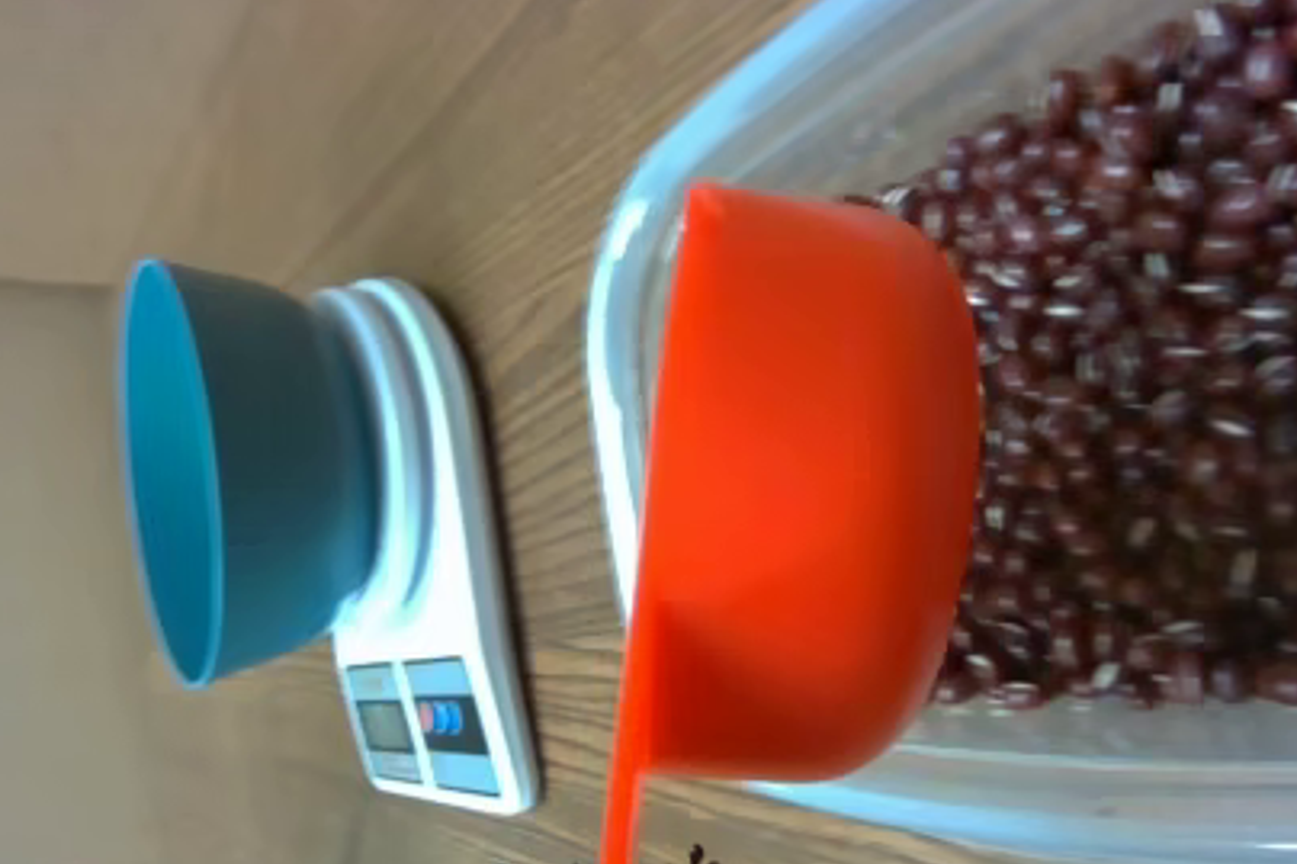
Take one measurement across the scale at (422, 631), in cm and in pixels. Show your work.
Physical span ≈ 21.2 cm
Opposite edges: (365, 280), (451, 803)
Span in the image = sqrt((451 - 365)^2 + (803 - 280)^2) = 530 px
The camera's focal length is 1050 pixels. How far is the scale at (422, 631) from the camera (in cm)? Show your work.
Depth = focal length * physical span / span in the image = 1050 * 21.2 / 530 = 42.0 cm
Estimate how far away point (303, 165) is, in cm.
54.3
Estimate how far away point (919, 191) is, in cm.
17.6
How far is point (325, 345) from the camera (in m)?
0.381
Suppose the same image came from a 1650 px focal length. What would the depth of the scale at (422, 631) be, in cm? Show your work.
Depth = focal length * physical span / span in the image = 1650 * 21.2 / 530 = 66.0 cm
